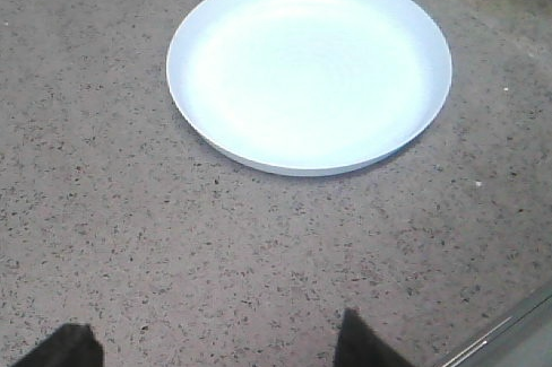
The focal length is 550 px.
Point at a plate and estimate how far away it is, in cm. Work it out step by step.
Position in the image: (302, 82)
Endpoints: (169, 84), (449, 84)
Size in pixels = 449 - 169 = 280 px
Physical size ≈ 17.7 cm
Distance from the camera = focal length · physical size / size in pixels = 550 · 17.7 / 280 = 34.8 cm
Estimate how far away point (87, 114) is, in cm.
37.8
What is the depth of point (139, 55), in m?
0.404
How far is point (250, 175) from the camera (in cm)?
34.2
